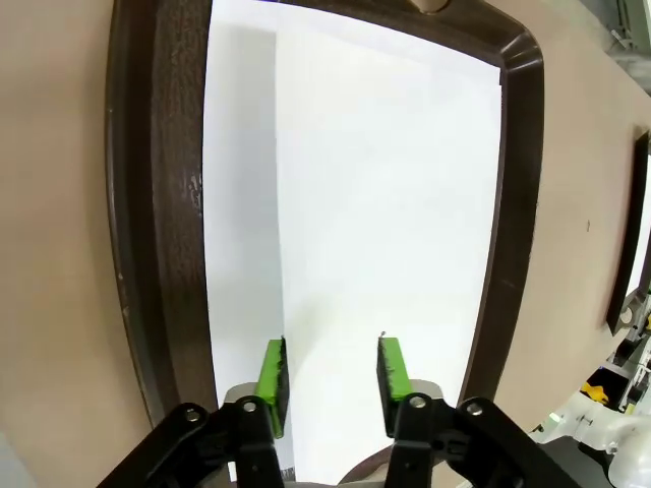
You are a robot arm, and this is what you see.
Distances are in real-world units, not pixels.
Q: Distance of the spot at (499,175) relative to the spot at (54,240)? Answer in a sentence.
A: The spot at (499,175) lies at a distance from the spot at (54,240) of about 11.7 in.
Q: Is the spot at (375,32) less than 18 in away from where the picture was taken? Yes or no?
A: Yes.
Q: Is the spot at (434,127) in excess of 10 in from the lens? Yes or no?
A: No.
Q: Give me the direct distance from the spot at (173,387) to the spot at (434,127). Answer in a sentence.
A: Measured point to point, the spot at (173,387) and the spot at (434,127) are 8.6 in apart.
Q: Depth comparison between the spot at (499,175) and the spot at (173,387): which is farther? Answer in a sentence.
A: When the spot at (499,175) and the spot at (173,387) are compared by camera distance, the farther is the spot at (499,175).
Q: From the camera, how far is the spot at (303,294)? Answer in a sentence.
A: The spot at (303,294) appears at a camera distance of 8.0 in.
